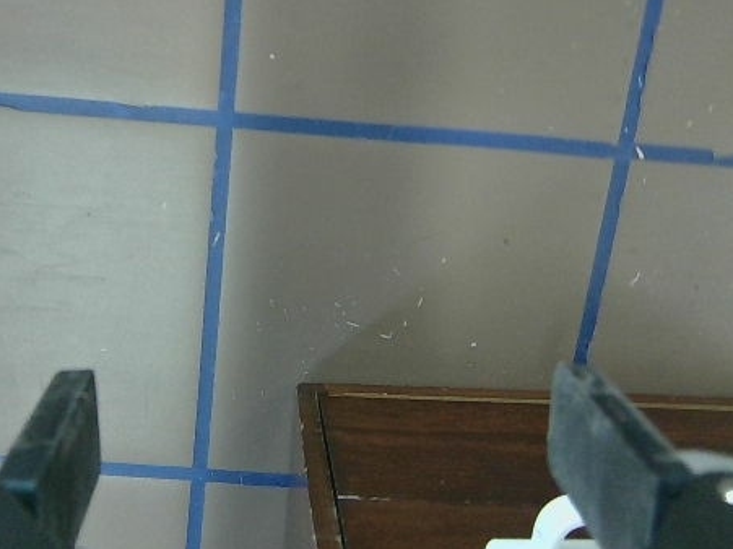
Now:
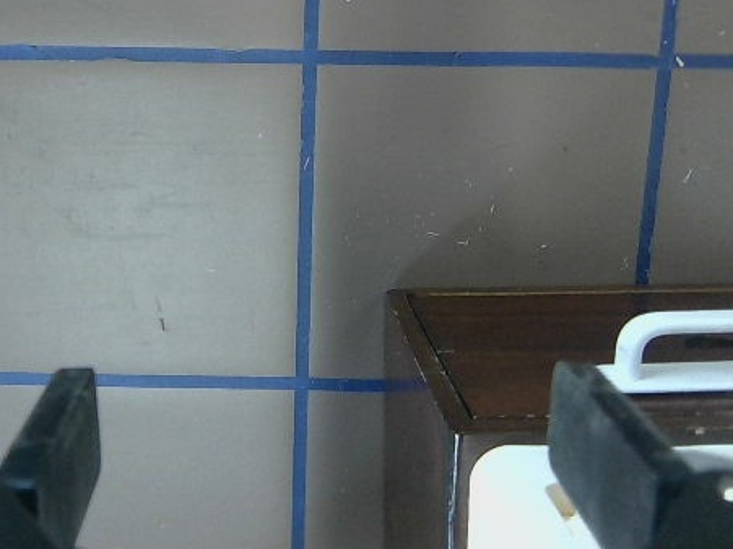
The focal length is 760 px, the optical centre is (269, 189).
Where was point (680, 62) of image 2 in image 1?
[640, 153]
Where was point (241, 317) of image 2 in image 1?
[134, 401]
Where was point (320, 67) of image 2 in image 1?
[236, 132]
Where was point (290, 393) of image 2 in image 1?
[186, 484]
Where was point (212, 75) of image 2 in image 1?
[110, 133]
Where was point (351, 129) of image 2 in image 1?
[268, 204]
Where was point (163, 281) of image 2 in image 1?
[46, 358]
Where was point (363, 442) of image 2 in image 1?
[263, 537]
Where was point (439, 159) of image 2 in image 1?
[365, 243]
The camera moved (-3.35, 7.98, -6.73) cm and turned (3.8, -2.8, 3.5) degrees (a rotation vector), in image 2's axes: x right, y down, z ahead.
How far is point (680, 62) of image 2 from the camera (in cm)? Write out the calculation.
In image 1: (640, 153)
Lens distortion: small
Without the rotation = (640, 153) rotated by (-3.8, 2.8, -3.5) degrees = (685, 179)
Shift in y = 179 - 62 = 117 px
Pixels from centre = 179 - 189 = -10 px
Depth = (focal length * move down - pixels from centre * move ahead) / shift = (760 * 7.98 - (-10) * (-6.73)) / 117 = (6064.8 - 67.3) / 117 = 5997.5 / 117 = 51.3 cm
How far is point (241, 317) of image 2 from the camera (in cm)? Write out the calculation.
In image 1: (134, 401)
Lens distortion: small
Without the rotation = (134, 401) rotated by (-3.8, 2.8, -3.5) degrees = (184, 462)
Shift in y = 462 - 317 = 145 px
Pixels from centre = 462 - 189 = 273 px
Depth = (focal length * move down - pixels from centre * move ahead) / shift = (760 * 7.98 - 273 * (-6.73)) / 145 = (6064.8 - (-1837.29)) / 145 = 7902.09 / 145 = 54.5 cm
